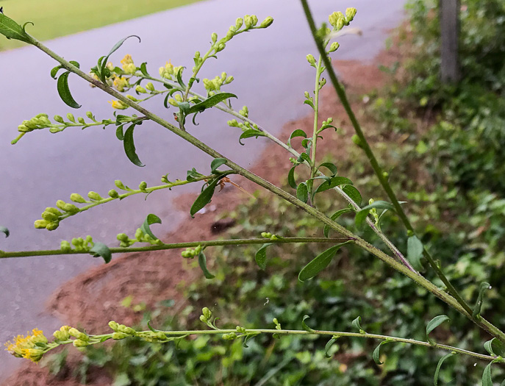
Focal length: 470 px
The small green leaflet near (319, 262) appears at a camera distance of 12.6 cm.
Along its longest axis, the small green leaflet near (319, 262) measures 1.7 cm.
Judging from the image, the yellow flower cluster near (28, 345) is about 1.2 cm long.
